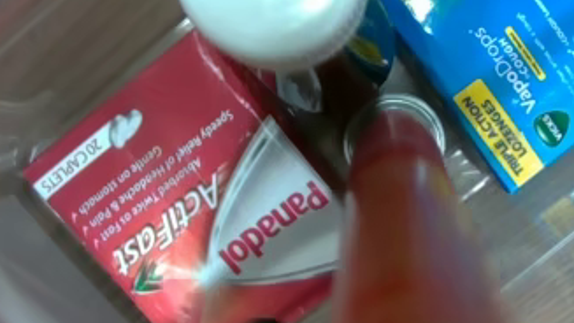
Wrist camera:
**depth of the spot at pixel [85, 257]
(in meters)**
0.214 meters.

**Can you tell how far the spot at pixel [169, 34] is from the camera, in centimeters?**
20.6 centimeters.

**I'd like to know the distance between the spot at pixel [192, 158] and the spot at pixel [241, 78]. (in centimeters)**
2.8 centimeters.

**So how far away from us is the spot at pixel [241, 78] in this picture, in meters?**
0.171 meters.

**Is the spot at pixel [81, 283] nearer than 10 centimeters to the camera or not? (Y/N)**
N.

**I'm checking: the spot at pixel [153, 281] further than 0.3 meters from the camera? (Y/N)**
N.

